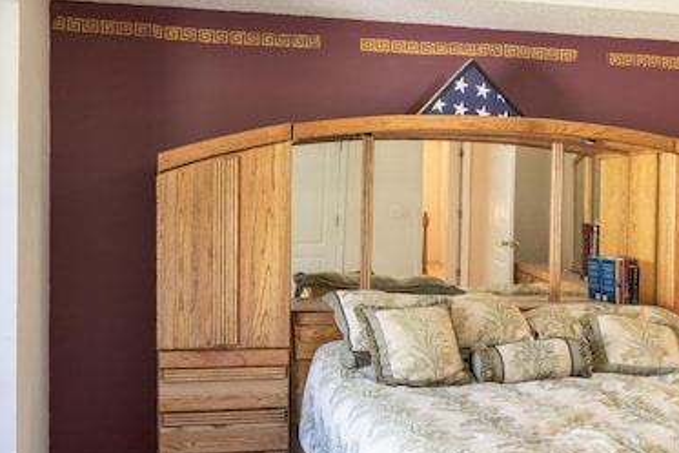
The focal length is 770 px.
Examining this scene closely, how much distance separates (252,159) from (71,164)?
928mm

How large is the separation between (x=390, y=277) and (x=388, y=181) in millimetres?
477

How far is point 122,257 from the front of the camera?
12.6 ft

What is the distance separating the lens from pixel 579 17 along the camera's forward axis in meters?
3.91

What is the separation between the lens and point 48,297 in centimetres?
371

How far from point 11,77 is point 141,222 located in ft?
3.74

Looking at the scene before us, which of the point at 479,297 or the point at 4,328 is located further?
the point at 479,297

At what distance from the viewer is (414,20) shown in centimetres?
405

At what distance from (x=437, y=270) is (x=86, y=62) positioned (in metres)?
1.98

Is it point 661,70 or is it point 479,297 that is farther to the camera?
point 661,70

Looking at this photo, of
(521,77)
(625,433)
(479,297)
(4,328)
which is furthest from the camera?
(521,77)

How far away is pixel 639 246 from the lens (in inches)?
159

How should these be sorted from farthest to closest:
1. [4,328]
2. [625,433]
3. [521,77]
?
1. [521,77]
2. [4,328]
3. [625,433]

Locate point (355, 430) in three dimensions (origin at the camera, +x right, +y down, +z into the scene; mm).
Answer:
(56, 680, 2564)

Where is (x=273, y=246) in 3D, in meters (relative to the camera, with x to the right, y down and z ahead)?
(-0.30, 0.09, 3.53)

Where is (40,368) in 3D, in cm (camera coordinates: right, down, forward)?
(-132, 63, 349)

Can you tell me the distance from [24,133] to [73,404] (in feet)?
4.78

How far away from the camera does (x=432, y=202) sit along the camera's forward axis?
12.6 ft

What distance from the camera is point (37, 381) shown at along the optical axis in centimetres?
337

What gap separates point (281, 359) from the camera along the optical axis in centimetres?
352

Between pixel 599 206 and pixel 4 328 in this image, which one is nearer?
pixel 4 328

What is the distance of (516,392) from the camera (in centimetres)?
292

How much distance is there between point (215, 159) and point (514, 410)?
1.71 metres
